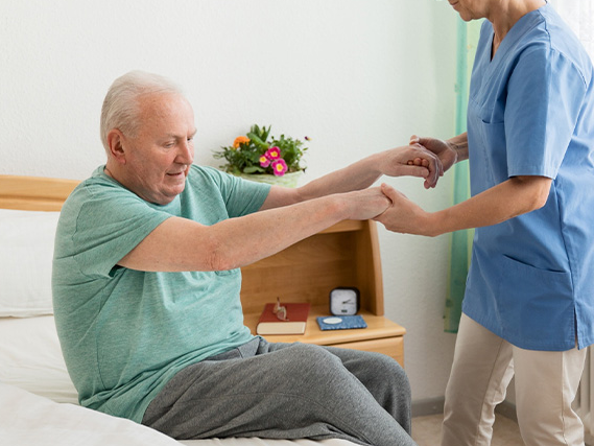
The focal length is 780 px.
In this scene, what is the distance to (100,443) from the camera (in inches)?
54.8

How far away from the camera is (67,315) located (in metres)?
1.69

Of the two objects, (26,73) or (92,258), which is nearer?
(92,258)

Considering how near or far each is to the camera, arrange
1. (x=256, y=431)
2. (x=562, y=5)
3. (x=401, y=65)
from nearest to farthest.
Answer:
(x=256, y=431)
(x=562, y=5)
(x=401, y=65)

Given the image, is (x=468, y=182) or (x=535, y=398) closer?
(x=535, y=398)

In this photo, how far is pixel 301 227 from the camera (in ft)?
5.33

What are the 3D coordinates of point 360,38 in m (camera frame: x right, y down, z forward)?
(0.24, -0.70, 2.95)

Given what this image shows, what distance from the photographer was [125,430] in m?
1.42

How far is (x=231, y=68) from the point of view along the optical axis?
283 centimetres

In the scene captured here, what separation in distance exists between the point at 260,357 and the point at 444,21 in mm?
1844

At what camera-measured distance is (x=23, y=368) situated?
2063 millimetres

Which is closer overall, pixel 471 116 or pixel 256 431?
pixel 256 431

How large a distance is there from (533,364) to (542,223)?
33 cm

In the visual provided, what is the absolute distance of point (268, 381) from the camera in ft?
5.20

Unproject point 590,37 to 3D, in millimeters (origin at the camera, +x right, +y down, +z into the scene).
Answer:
(930, -589, 2442)

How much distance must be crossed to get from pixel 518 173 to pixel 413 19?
5.05 feet

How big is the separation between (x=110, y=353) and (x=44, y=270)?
30.8 inches

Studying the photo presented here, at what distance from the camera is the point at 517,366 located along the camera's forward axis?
1.84 meters

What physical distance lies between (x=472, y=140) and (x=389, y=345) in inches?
36.0

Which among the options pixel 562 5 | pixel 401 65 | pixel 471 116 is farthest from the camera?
pixel 401 65

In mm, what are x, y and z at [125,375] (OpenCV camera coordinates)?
(-362, 322, 1677)

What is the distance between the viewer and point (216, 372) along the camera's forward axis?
1633 millimetres

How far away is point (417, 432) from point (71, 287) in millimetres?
1762
